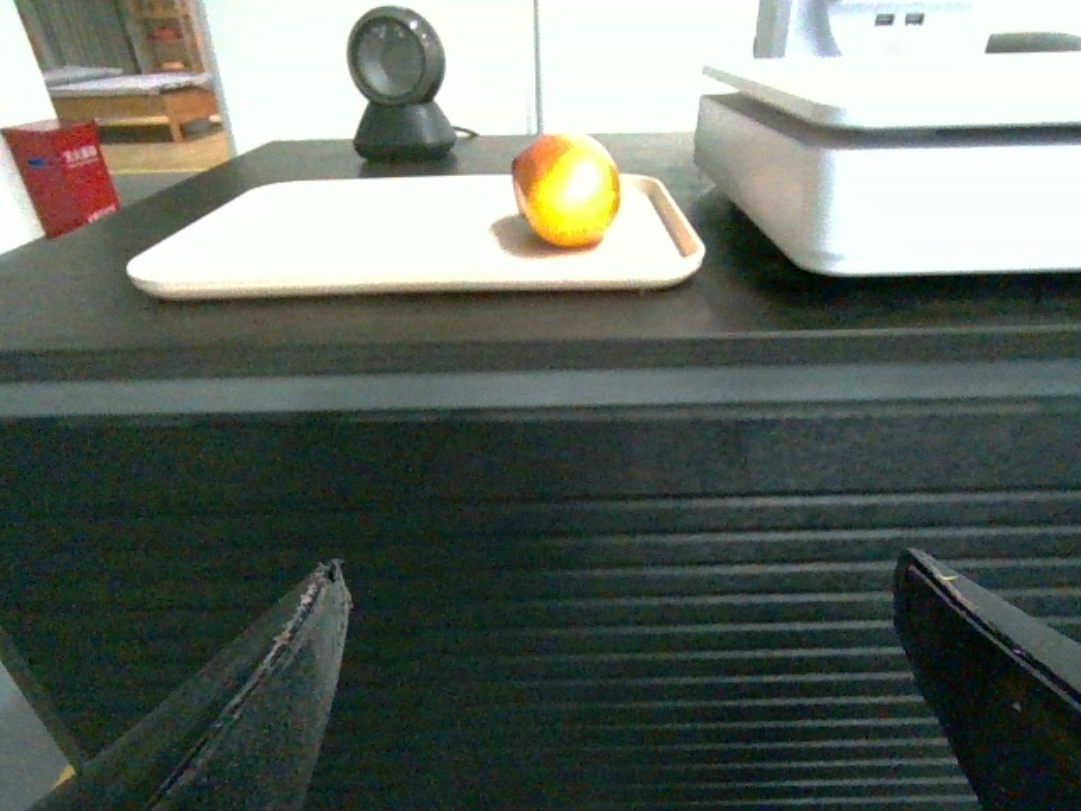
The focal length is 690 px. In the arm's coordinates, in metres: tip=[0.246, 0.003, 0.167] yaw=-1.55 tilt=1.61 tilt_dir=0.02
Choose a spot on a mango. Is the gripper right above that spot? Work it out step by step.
Mango: pixel (564, 191)
Where the gripper would land: (604, 798)
Error right in the picture ≈ -0.003 m
Error up in the picture ≈ 0.307 m
Picture right, in the arm's axes = (cos(yaw), sin(yaw)) = (cos(-1.55), sin(-1.55)) = (0.021, -1.000)
Picture up, in the arm's axes = (-sin(yaw), cos(yaw)) = (1.000, 0.021)
Move = error right * picture right + error up * picture up = -0.003 * (0.021, -1.000) + 0.307 * (1.000, 0.021) = (0.307, 0.009) m
New position = tip + move = (0.246, 0.003) + (0.307, 0.009) = (0.553, 0.012) m
Length of the move = sqrt(0.307^2 + 0.009^2) = 0.307 m
Lined up (within 0.02 m)? 0.307 >= 0.02, so no
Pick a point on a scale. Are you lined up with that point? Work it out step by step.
Scale: pixel (897, 201)
Where the gripper would land: (604, 798)
Error right in the picture ≈ 0.139 m
Error up in the picture ≈ 0.221 m
Picture right, in the arm's axes = (cos(yaw), sin(yaw)) = (cos(-1.55), sin(-1.55)) = (0.021, -1.000)
Picture up, in the arm's axes = (-sin(yaw), cos(yaw)) = (1.000, 0.021)
Move = error right * picture right + error up * picture up = 0.139 * (0.021, -1.000) + 0.221 * (1.000, 0.021) = (0.224, -0.134) m
New position = tip + move = (0.246, 0.003) + (0.224, -0.134) = (0.470, -0.131) m
Length of the move = sqrt(0.224^2 + (-0.134)^2) = 0.261 m
Lined up (within 0.02 m)? 0.261 >= 0.02, so no
